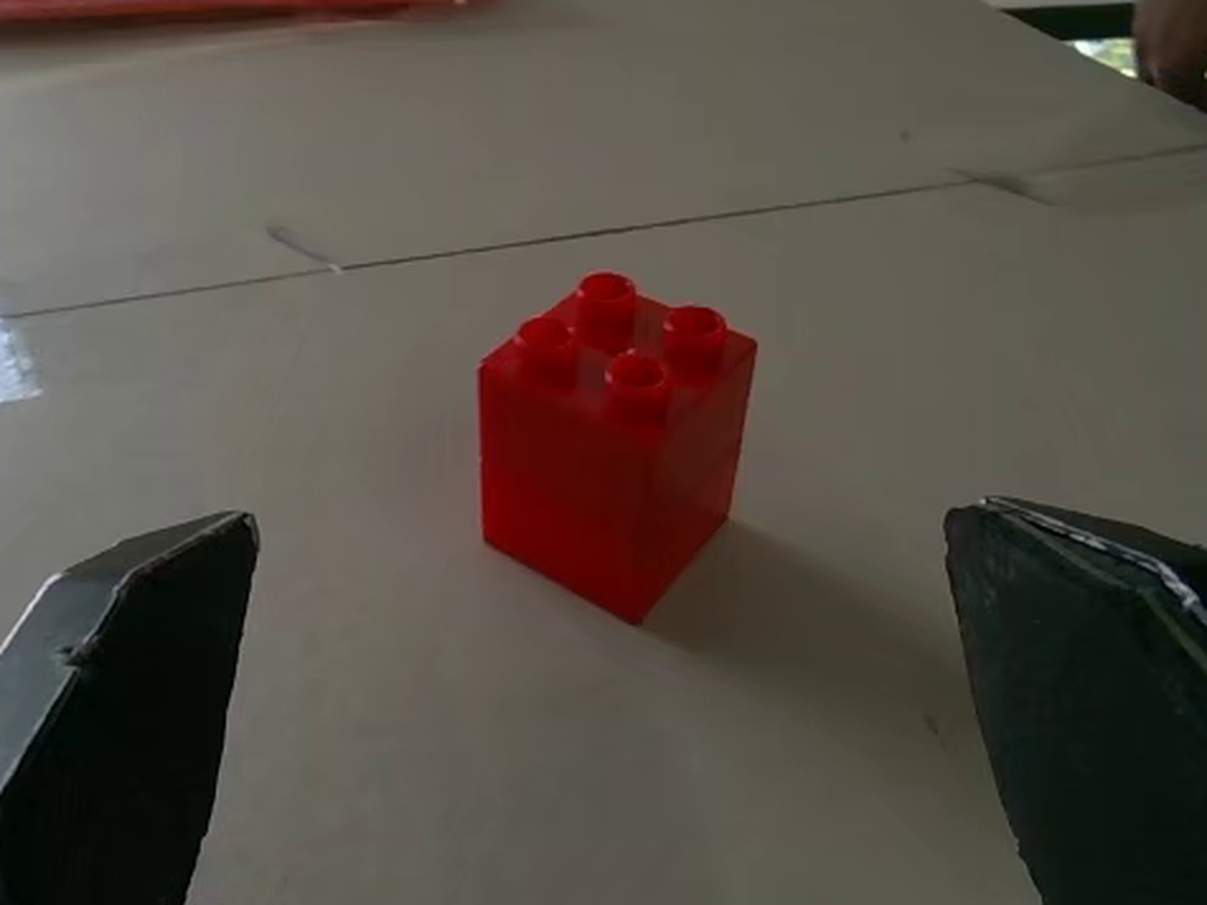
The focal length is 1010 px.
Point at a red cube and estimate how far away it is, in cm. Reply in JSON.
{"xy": [613, 402], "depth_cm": 14.8}
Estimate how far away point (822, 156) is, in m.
0.30
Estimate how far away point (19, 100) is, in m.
0.35
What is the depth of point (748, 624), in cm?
16.7
